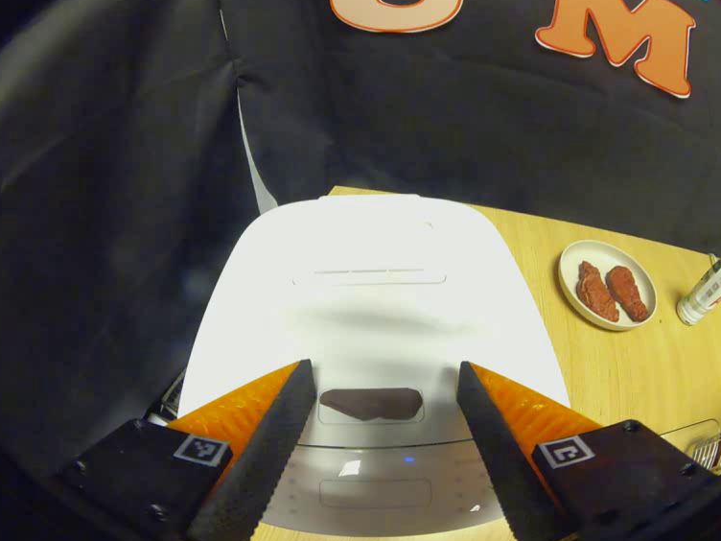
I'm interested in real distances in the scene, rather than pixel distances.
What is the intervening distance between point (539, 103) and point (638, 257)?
42.2cm

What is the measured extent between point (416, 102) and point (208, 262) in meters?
0.69

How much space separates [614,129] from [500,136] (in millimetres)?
258

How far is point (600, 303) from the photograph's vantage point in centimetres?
37.0

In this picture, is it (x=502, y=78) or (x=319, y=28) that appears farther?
(x=319, y=28)

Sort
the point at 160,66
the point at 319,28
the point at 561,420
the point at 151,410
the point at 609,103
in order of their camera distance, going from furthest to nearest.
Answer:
the point at 151,410 → the point at 319,28 → the point at 160,66 → the point at 609,103 → the point at 561,420

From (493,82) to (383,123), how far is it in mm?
275

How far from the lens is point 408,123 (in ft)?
1.97

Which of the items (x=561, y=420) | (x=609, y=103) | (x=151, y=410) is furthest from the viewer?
(x=151, y=410)

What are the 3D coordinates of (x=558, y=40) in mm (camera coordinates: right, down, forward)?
(348, -464, 307)

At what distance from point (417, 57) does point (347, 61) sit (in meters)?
0.17

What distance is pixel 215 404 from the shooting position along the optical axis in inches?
4.34

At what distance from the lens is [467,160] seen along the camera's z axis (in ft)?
2.01

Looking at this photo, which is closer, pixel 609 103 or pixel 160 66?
pixel 609 103

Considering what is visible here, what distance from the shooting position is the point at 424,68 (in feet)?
1.57

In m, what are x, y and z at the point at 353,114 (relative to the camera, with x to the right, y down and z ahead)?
(-0.024, -0.416, 0.640)

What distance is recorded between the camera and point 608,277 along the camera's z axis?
0.40m

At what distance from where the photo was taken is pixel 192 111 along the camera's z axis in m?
0.55

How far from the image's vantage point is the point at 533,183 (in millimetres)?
579

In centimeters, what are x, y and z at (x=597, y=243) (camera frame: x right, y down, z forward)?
(43.9, -4.9, 44.4)

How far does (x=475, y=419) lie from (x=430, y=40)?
0.66m

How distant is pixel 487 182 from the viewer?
63.1 centimetres

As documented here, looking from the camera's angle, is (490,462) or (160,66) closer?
(490,462)
